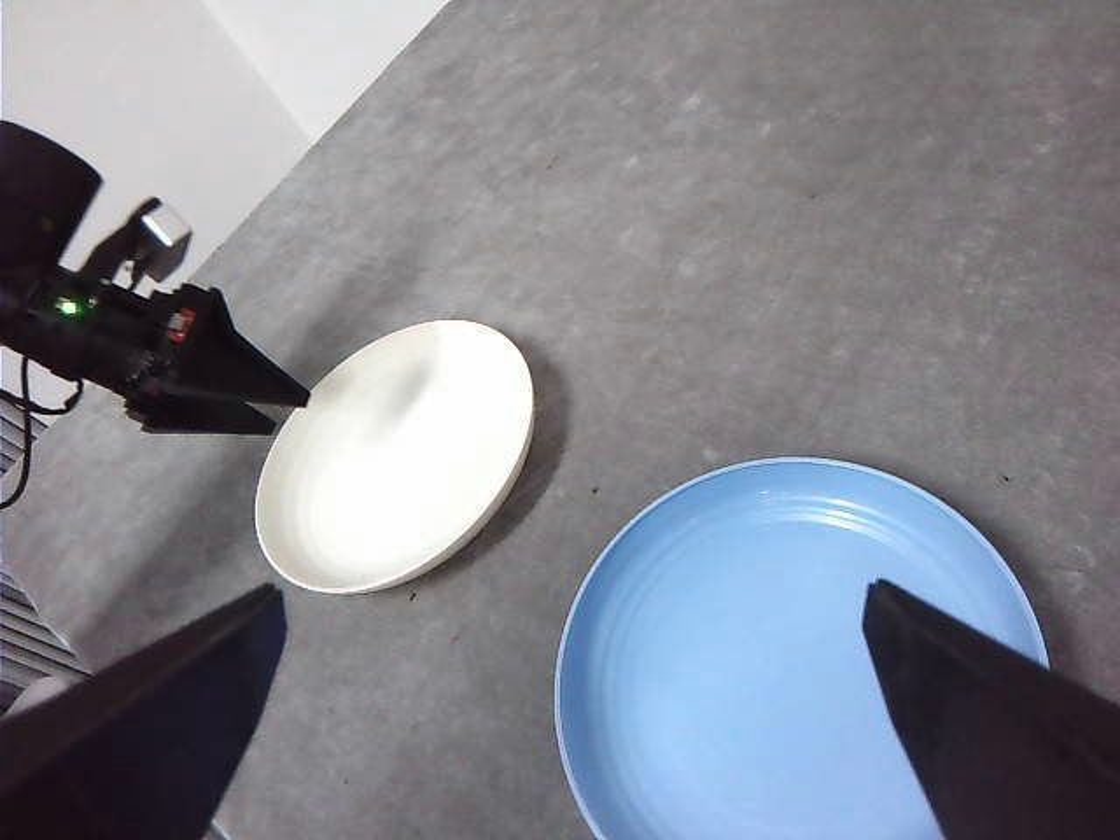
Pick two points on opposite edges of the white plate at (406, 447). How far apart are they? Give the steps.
Actual size ≈ 19.8 cm
Opposite edges: (281, 573), (511, 343)
Size in the image = √((511 - 281)² + (573 - 343)²) = 325 px
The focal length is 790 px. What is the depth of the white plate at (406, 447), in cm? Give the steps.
Depth = focal length × actual size / size in the image = 790 × 19.8 / 325 = 48.1 cm
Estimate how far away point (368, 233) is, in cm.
69.7
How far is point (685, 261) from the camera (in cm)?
52.1
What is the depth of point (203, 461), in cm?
60.3
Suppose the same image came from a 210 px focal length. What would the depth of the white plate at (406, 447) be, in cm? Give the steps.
Depth = focal length × actual size / size in the image = 210 × 19.8 / 325 = 12.8 cm
